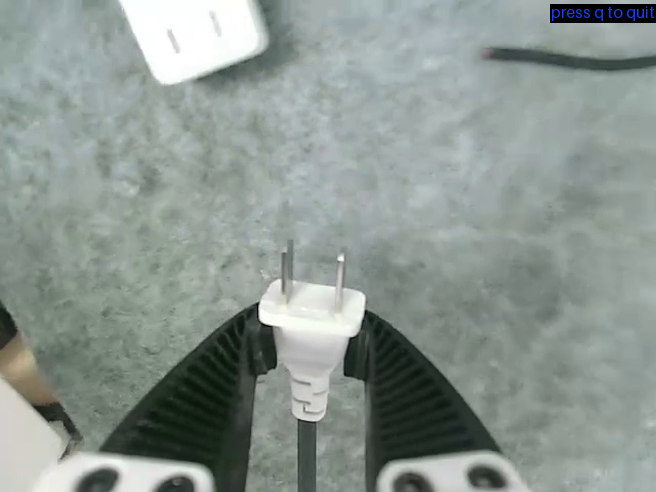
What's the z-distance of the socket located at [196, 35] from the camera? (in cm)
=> 12.9 cm
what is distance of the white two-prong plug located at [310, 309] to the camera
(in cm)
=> 12.5 cm
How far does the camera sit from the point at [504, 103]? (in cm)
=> 15.9 cm
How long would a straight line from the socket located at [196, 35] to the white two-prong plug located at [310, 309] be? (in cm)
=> 8.1 cm
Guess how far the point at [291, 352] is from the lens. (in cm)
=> 12.7 cm
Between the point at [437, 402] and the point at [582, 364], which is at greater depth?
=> the point at [582, 364]
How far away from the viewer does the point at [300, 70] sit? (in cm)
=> 15.1 cm
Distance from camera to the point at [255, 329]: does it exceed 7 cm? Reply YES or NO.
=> YES
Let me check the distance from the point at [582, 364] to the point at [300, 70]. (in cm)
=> 17.8 cm
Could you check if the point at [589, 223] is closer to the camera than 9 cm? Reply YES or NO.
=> NO
